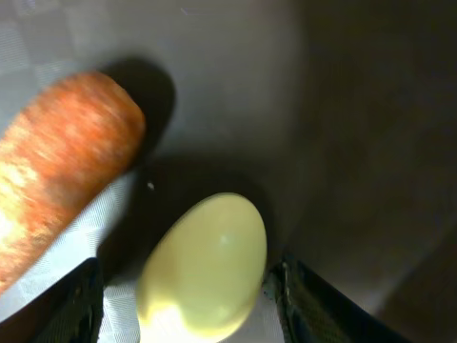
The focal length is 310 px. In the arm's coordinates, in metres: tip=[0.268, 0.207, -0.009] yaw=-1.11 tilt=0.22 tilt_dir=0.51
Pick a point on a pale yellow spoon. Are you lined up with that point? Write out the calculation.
Pale yellow spoon: at (199, 285)
Going straight down, the gripper lands at: (183, 283)
Offset right in the picture: about 0.005 m
Offset up in the picture: about 0.003 m
Picture right, in the arm's axes = (cos(yaw), sin(yaw)) = (cos(-1.11), sin(-1.11)) = (0.445, -0.896)
Picture up, in the arm's axes = (-sin(yaw), cos(yaw)) = (0.896, 0.445)
Move = offset right * picture right + offset up * picture up = 0.005 * (0.445, -0.896) + 0.003 * (0.896, 0.445) = (0.005, -0.003) m
Target = tip + move = (0.268, 0.207) + (0.005, -0.003) = (0.273, 0.204) m
Distance to move = sqrt(0.005^2 + (-0.003)^2) = 0.006 m
Lined up (within 0.02 m)? 0.006 < 0.02, so yes
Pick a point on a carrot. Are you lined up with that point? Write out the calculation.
Carrot: at (66, 149)
Going straight down, the gripper lands at: (183, 283)
Offset right in the picture: about -0.024 m
Offset up in the picture: about 0.044 m
Picture right, in the arm's axes = (cos(yaw), sin(yaw)) = (cos(-1.11), sin(-1.11)) = (0.445, -0.896)
Picture up, in the arm's axes = (-sin(yaw), cos(yaw)) = (0.896, 0.445)
Move = offset right * picture right + offset up * picture up = -0.024 * (0.445, -0.896) + 0.044 * (0.896, 0.445) = (0.029, 0.041) m
Target = tip + move = (0.268, 0.207) + (0.029, 0.041) = (0.297, 0.248) m
Distance to move = sqrt(0.029^2 + 0.041^2) = 0.050 m
Lined up (within 0.02 m)? 0.050 >= 0.02, so no
